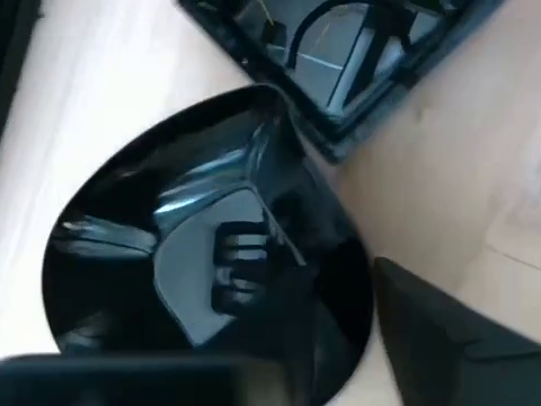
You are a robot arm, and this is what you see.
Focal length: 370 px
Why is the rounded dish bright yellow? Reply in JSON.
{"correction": "The rounded dish is not yellow; it is black."}

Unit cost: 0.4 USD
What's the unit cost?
0.4 USD

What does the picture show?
A shiny black rounded dish and part of a black square-cornered one sit on a light wooden surface, with dark blurry parts at the photo's lower edge.

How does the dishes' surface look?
It is glossy, with bright highlights and mirror-like reflections.

What's the z-distance of the round plate @ (206, 265) from the camera (centimetres)? Leave out the unit.
10.4

